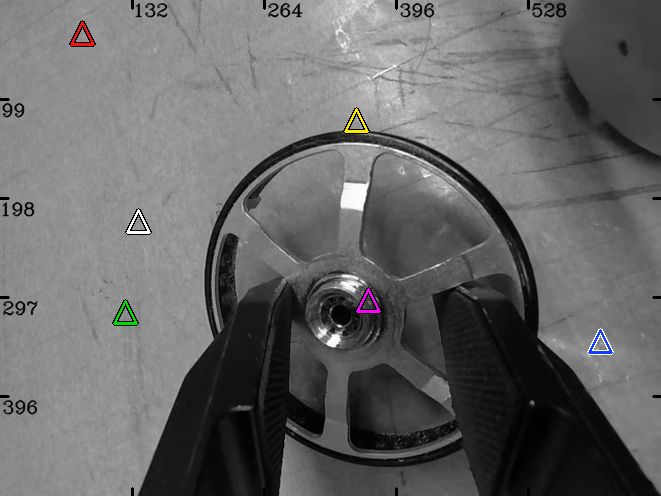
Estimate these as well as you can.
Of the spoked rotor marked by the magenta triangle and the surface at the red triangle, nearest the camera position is the spoked rotor marked by the magenta triangle.
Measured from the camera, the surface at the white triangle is 155 millimeters away.
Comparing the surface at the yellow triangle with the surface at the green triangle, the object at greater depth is the surface at the green triangle.
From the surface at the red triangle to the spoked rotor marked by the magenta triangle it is 181 millimeters.
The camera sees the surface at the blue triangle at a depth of 103 millimeters.
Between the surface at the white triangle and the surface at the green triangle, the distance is 35 millimeters.
